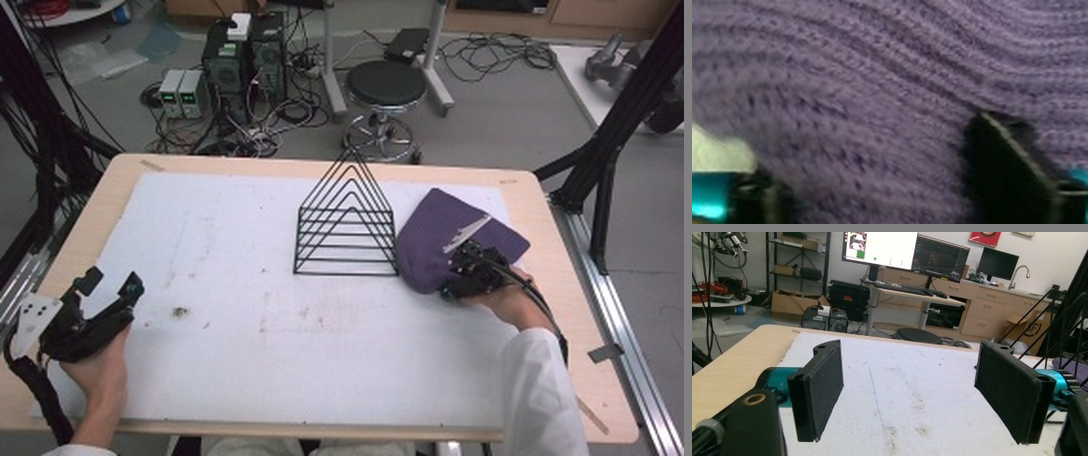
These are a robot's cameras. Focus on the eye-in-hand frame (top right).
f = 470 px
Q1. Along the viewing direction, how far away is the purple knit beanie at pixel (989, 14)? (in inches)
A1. 3.6in

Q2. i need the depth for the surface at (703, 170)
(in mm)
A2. 86mm

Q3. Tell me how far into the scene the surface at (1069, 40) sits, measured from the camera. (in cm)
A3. 9.7cm

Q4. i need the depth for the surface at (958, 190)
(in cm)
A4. 8.9cm

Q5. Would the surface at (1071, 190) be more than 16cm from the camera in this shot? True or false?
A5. false

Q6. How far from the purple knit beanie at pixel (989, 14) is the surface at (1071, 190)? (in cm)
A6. 3.7cm

